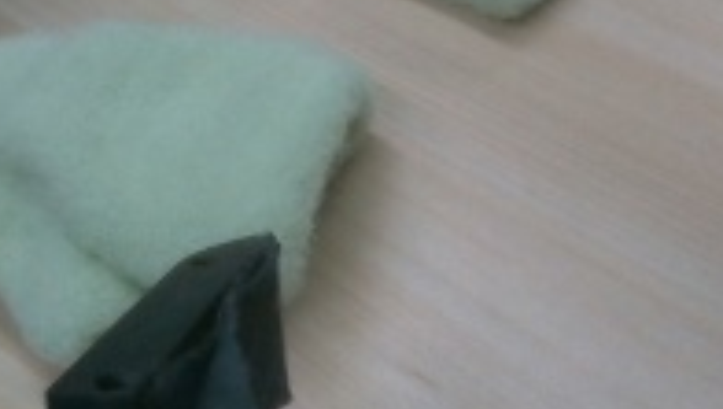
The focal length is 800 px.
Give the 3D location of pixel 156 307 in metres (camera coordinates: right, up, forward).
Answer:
(-0.019, -0.010, 0.082)

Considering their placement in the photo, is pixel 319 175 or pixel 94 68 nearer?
pixel 319 175

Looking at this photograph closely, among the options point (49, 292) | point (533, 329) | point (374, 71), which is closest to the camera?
point (533, 329)

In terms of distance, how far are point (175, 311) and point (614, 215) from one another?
0.357 ft

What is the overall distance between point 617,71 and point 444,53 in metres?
0.04

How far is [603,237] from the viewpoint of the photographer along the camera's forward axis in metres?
0.16

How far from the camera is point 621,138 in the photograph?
174mm

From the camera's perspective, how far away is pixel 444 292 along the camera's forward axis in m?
0.16

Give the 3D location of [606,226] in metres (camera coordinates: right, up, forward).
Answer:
(0.051, -0.005, 0.162)

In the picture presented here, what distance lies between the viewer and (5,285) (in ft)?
0.58

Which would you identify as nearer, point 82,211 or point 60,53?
point 82,211

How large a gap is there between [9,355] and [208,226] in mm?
53

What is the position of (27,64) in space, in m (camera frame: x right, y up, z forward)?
(-0.073, 0.031, 0.193)

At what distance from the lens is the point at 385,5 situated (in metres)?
0.22

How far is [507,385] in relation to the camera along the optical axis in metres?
0.15

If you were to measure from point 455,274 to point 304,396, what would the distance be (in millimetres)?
38

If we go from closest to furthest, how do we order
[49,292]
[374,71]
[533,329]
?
[533,329]
[49,292]
[374,71]

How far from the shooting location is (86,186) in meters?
0.17

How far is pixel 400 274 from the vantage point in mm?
166

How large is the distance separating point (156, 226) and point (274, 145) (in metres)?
0.03

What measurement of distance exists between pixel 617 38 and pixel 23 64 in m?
0.14

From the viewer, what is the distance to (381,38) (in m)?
0.21

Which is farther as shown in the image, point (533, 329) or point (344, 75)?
point (344, 75)
